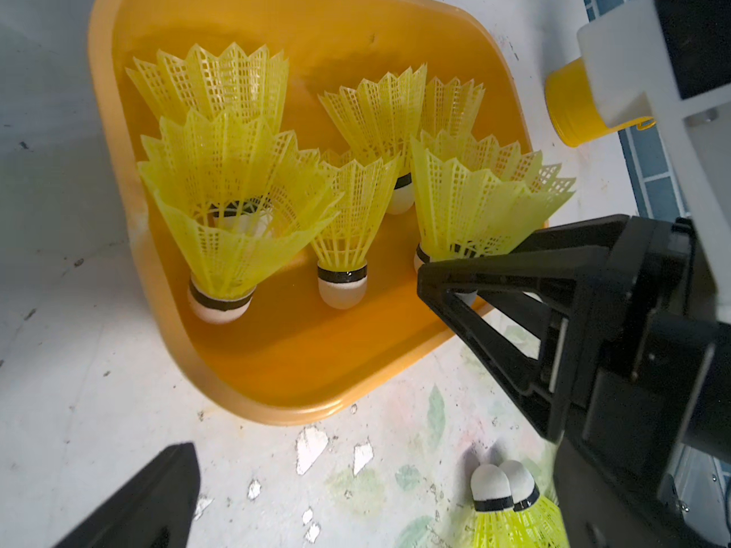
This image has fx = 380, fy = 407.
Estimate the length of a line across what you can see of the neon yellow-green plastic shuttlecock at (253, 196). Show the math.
Real size ~ 6.2 cm
Edges: (169, 229), (326, 168)
Size in pixels = sqrt((326 - 169)**2 + (229 - 168)**2) = 168 px
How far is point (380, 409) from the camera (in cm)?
23.1
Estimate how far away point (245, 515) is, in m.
0.17
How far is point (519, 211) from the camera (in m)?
0.16
